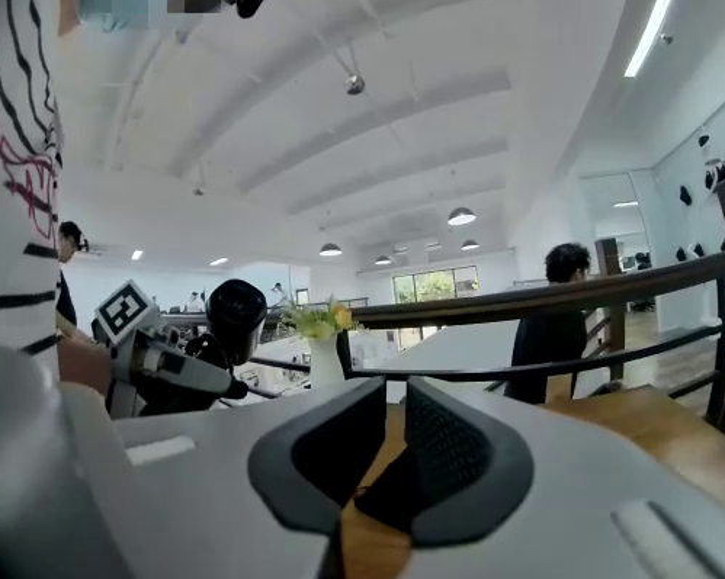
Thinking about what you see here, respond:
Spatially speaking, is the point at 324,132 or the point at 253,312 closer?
the point at 253,312

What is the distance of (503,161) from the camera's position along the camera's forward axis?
325.6cm

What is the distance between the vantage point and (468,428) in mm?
61

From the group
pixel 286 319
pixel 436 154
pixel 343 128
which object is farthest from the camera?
pixel 436 154

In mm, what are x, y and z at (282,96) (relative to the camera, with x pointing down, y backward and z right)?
(-2450, -2217, -1131)

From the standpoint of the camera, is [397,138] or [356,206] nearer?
[397,138]

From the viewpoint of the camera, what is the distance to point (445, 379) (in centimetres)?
63.0

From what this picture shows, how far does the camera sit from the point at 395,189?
169.90 inches

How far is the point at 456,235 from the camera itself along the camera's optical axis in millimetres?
4928

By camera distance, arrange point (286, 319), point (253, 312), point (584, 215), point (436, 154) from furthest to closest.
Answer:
point (436, 154)
point (584, 215)
point (286, 319)
point (253, 312)

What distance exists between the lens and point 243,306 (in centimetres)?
24.5

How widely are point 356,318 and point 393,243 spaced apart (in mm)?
5075

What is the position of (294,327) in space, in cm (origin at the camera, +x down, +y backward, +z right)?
(9.8, -57.1, -17.8)

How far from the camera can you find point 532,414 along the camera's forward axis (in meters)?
0.058

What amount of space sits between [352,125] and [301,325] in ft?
11.237

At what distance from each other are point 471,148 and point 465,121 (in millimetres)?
661

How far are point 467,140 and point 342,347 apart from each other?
3.904 m

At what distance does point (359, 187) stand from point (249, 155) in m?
2.139

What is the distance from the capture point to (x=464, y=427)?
6.3 centimetres

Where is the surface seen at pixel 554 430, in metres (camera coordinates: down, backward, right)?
(0.046, -0.047, 0.056)

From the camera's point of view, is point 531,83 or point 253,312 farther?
point 531,83

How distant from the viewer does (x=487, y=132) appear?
2735mm

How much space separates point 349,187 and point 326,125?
1540 millimetres
